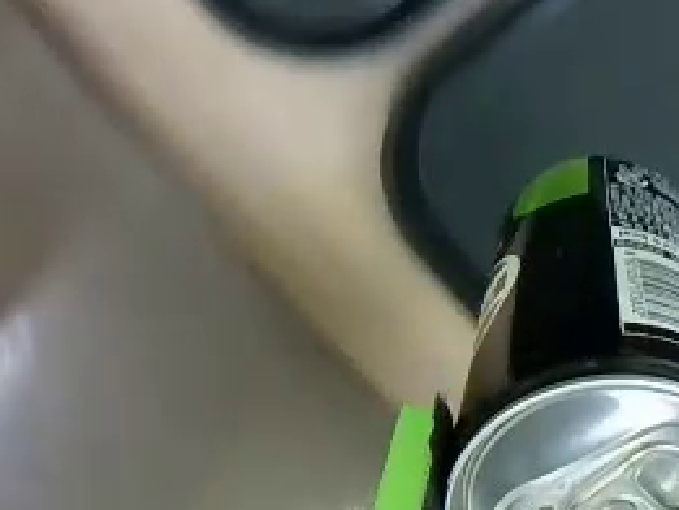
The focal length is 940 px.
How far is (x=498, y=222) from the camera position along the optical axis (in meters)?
0.380

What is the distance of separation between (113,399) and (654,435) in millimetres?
349

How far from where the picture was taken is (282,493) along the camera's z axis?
44.3 cm

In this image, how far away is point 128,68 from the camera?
1.226 feet

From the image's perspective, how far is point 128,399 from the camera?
0.432 meters

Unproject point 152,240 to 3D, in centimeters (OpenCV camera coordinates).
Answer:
(-8.1, -0.5, 40.0)

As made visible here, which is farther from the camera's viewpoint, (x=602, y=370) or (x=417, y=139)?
(x=417, y=139)

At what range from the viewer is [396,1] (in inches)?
13.82

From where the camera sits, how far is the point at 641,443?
4.73 inches

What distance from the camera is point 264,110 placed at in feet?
1.227

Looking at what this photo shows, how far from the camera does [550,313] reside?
0.139 metres

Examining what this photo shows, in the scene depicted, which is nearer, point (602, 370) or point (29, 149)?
point (602, 370)

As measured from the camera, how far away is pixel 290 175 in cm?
38.3

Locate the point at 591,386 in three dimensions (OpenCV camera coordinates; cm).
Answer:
(3.3, 1.8, 11.9)

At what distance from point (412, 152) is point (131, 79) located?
119 mm

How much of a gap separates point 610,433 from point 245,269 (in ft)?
0.951

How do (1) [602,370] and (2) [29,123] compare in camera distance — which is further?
(2) [29,123]

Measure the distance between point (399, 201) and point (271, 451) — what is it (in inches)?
5.47

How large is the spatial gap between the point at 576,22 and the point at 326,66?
0.099 metres

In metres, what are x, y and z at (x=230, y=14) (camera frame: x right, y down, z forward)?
(-0.045, -0.092, 0.357)

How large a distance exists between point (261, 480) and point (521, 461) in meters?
0.331
